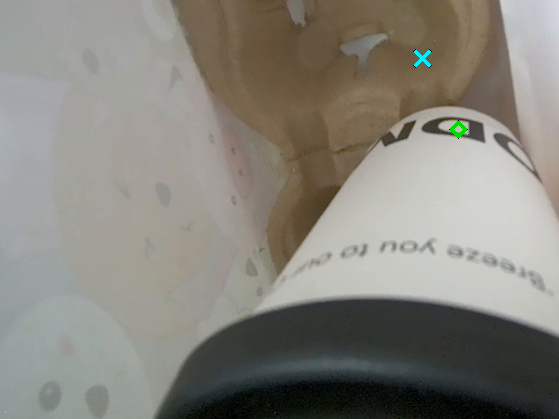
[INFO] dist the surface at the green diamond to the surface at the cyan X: 2.7 in.
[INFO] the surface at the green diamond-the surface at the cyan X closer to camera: The surface at the green diamond.
